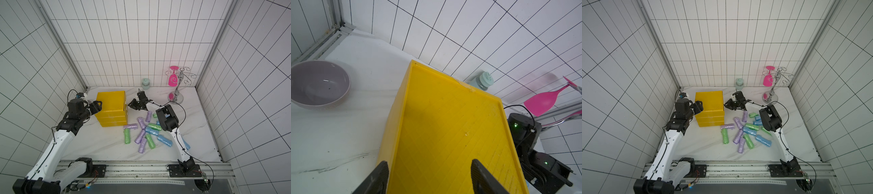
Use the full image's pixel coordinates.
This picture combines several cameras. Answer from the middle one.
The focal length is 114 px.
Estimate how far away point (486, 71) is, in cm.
54.5
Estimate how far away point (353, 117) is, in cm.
30.1
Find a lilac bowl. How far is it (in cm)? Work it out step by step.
Position in the image: (315, 85)
Edge pixels: (314, 109), (316, 59)
Span in the image = sqrt((316 - 314)^2 + (109 - 59)^2) = 50 px
Actual span: about 11.5 cm
Depth = focal length * actual span / span in the image = 114 * 11.5 / 50 = 26.2 cm
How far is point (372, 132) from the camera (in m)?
0.31
